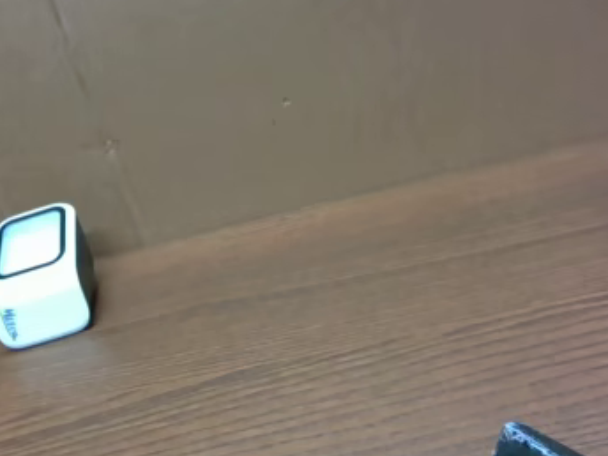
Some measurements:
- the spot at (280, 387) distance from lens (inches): 15
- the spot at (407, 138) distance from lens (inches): 24
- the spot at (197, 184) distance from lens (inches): 24
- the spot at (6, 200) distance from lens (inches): 24
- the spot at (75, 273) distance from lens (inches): 19
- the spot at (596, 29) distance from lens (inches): 23
